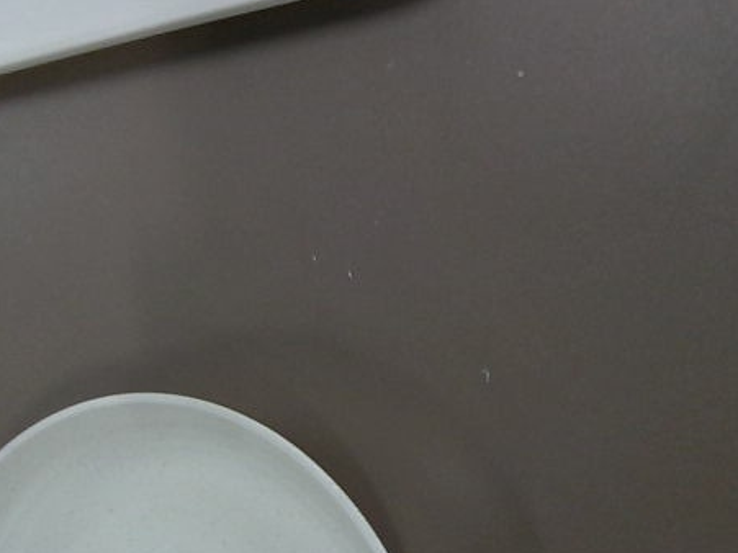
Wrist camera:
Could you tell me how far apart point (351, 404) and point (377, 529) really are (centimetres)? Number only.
4.1

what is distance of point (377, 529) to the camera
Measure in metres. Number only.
0.255

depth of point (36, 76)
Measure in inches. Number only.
12.5

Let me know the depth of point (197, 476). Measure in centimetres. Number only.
26.9

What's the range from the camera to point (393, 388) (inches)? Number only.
10.1

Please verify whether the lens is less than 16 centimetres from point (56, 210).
nope

